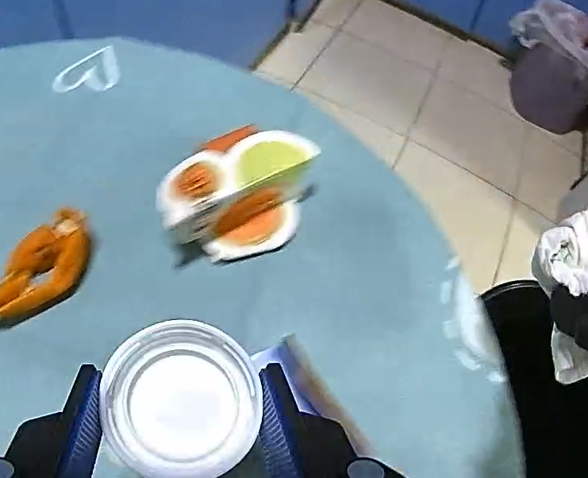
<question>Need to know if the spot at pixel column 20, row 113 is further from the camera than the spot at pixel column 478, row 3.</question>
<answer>No.</answer>
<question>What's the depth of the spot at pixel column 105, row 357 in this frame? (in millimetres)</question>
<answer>Approximately 195 mm.</answer>
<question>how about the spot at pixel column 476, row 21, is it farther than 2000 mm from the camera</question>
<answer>No.</answer>
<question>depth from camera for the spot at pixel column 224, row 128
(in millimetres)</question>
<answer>Approximately 272 mm.</answer>
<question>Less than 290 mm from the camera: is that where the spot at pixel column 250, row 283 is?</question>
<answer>Yes.</answer>
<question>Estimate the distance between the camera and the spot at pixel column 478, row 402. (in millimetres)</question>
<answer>Approximately 207 mm.</answer>
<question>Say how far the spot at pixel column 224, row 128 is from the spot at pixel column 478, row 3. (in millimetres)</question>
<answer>Approximately 1332 mm.</answer>
